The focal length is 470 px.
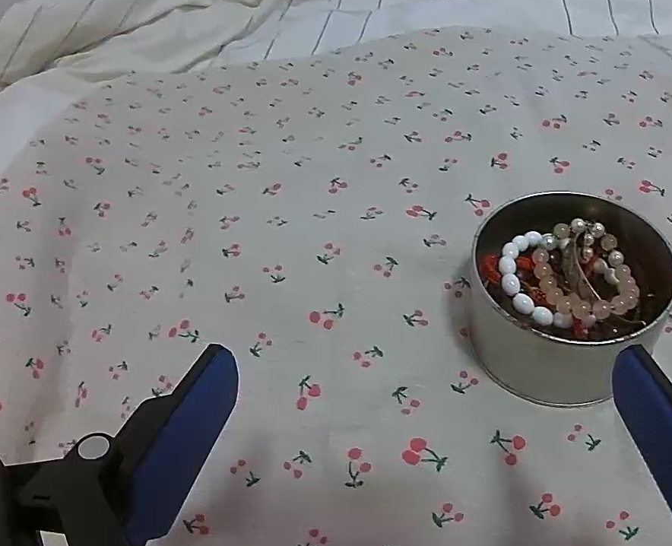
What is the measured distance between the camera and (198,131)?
0.427 metres

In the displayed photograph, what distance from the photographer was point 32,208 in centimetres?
28.9

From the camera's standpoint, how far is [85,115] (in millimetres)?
383

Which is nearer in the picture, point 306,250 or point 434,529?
point 434,529

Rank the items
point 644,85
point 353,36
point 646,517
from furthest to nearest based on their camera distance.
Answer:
1. point 353,36
2. point 644,85
3. point 646,517

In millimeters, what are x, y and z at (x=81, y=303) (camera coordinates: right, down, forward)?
(-180, 25, 295)

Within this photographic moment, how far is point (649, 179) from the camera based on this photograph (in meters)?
0.254

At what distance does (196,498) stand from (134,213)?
0.773 ft

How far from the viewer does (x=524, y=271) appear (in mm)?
205

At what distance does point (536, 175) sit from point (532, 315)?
130 mm

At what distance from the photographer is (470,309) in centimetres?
20.8

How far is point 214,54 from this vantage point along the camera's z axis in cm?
55.1

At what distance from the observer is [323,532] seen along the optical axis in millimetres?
178

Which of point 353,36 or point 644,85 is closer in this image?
point 644,85

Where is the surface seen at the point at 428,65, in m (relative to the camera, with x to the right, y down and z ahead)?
(0.080, -0.189, 0.392)

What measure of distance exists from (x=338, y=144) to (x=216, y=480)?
25.0cm

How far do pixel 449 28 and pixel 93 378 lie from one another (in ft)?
1.464
